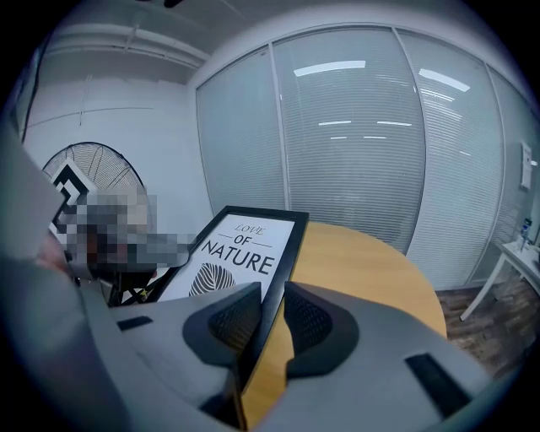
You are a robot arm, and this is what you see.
**Question:** closer to camera: the point at column 255, row 184 or the point at column 183, row 226?
**Answer:** The point at column 255, row 184.

**Question:** what depth is the point at column 375, row 168 at
**Answer:** 72.0 cm.

**Question:** how far between the point at column 183, row 226 and the point at column 214, row 110
**Answer:** 145.0 cm.

**Question:** Estimate depth: the point at column 274, row 167.
**Answer:** 107.1 cm.

**Question:** Between the point at column 375, row 168 and the point at column 255, row 184, how far is it?
**Answer:** 102.9 cm.

**Question:** If I'm looking through this camera, how far away is the point at column 323, row 189?
**Answer:** 95.9 cm.

